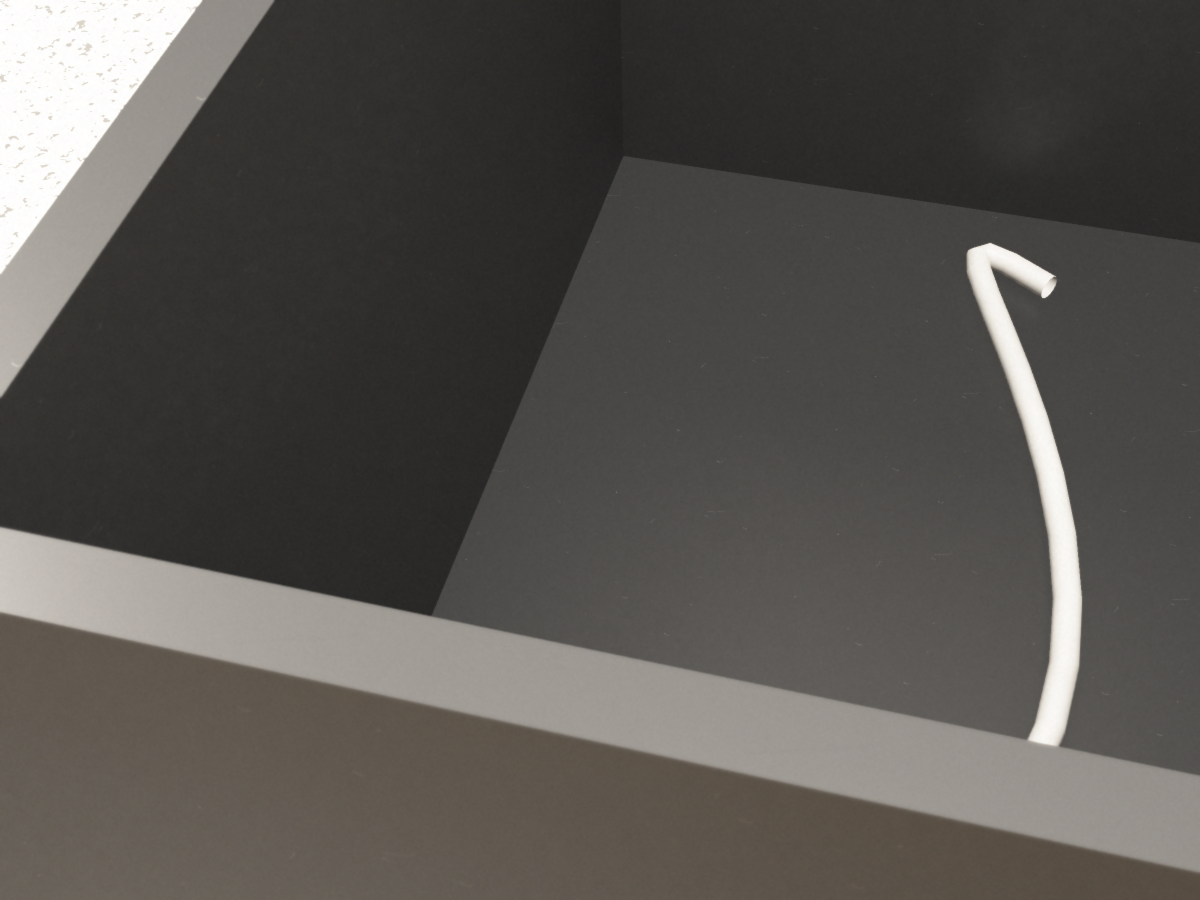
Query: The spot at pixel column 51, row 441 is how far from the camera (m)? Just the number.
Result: 0.211
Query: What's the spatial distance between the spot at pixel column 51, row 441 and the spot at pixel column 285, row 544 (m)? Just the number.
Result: 0.084
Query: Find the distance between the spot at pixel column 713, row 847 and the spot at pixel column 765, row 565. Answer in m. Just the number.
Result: 0.221
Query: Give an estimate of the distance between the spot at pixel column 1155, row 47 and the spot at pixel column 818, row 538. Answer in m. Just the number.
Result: 0.145
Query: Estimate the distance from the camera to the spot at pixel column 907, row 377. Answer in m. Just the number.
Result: 0.431
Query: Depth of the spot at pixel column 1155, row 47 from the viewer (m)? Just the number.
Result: 0.424
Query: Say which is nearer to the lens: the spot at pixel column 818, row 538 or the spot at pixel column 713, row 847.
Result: spot at pixel column 713, row 847
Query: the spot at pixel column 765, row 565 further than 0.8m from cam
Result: no
